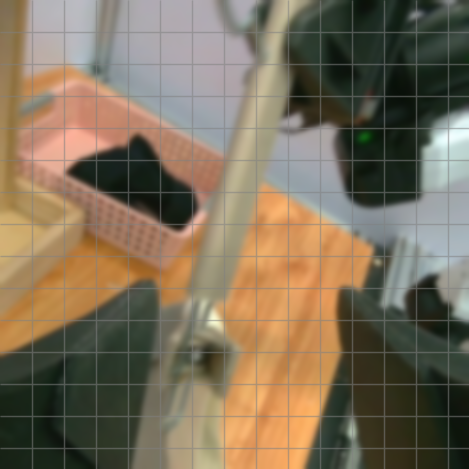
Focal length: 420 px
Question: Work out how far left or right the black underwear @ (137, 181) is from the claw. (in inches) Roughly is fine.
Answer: 6 inches left

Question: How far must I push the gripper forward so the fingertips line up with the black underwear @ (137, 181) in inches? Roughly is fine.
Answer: roughly 13 inches

